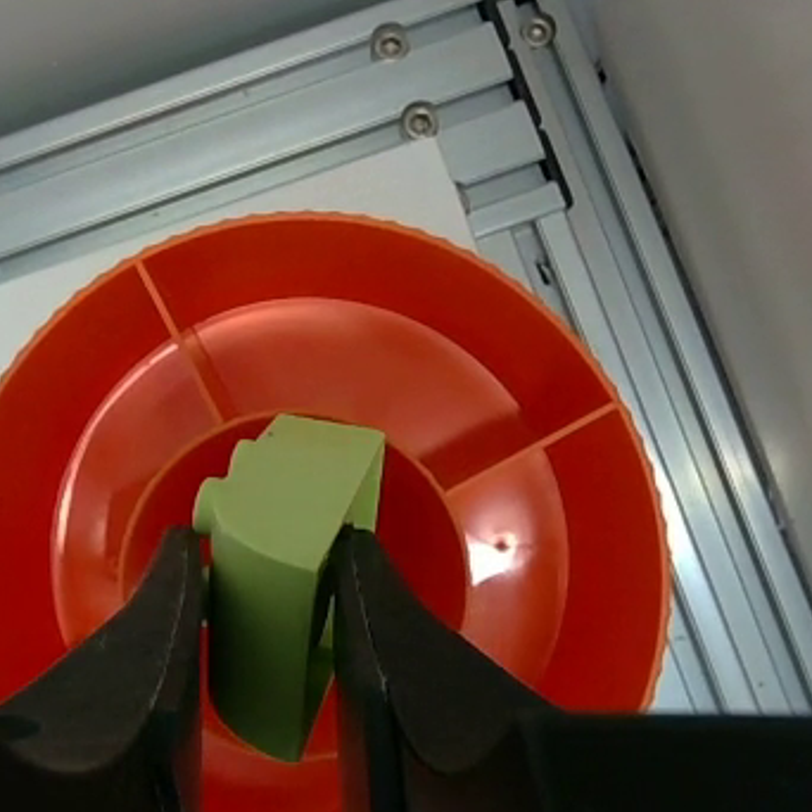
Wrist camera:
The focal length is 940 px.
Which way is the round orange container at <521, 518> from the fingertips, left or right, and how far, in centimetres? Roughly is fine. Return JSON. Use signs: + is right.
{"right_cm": 6}
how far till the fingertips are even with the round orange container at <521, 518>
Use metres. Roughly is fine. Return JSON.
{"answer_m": 0.05}
